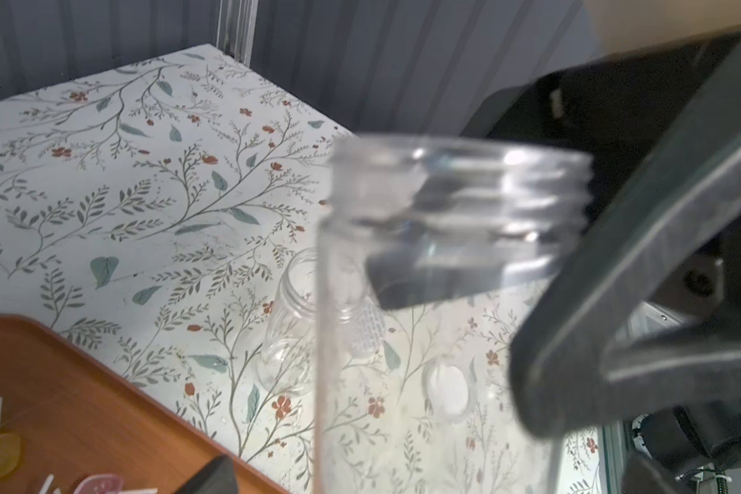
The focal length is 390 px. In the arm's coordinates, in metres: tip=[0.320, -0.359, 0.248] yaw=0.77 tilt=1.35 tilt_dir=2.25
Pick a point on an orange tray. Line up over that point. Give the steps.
Orange tray: at (89, 426)
Going straight down, the gripper lands at: (426, 470)
Gap right in the image: about -0.143 m
Gap up in the image: about 0.081 m
Image right, in the arm's axes = (cos(yaw), sin(yaw)) = (cos(0.77), sin(0.77)) = (0.718, 0.696)
Image up, in the arm's axes = (-sin(yaw), cos(yaw)) = (-0.696, 0.718)
Move = gap right * image right + gap up * image up = -0.143 * (0.718, 0.696) + 0.081 * (-0.696, 0.718) = (-0.159, -0.041) m
Goal = tip + move = (0.320, -0.359) + (-0.159, -0.041) = (0.161, -0.400) m
Distance to move = sqrt((-0.159)^2 + (-0.041)^2) = 0.164 m
Already lined up (within 0.02 m)? 0.164 >= 0.02, so no
